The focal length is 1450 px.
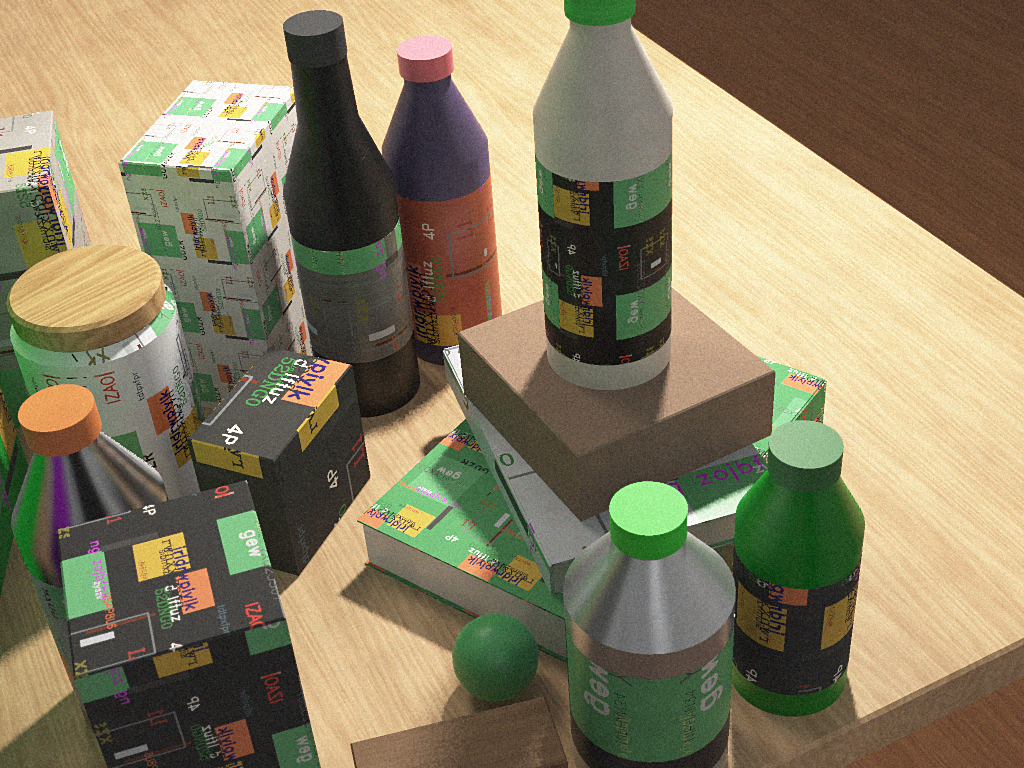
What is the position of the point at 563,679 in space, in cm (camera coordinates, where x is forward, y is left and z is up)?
(67.8, -2.4, -13.9)

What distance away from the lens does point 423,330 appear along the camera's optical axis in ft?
2.827

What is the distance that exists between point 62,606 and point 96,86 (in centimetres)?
70.2

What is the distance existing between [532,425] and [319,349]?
17.7 centimetres

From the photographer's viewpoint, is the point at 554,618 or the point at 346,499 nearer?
the point at 554,618

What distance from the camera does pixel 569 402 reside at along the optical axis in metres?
0.690

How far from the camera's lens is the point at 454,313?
2.783ft

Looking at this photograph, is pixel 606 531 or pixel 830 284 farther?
pixel 830 284

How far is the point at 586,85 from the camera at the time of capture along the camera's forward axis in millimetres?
608

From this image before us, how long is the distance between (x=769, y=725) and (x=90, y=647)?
1.071 feet

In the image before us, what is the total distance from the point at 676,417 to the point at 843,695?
14.8 centimetres

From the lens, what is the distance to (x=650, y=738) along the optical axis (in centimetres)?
58.7

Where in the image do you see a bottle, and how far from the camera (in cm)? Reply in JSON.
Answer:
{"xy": [442, 200], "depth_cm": 80.1}

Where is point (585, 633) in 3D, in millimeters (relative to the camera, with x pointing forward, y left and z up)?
(566, -29, -98)

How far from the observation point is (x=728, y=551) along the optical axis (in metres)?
0.736

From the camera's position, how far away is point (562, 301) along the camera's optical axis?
0.674 meters

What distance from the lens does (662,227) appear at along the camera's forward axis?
0.653m

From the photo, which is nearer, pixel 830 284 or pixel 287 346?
pixel 287 346
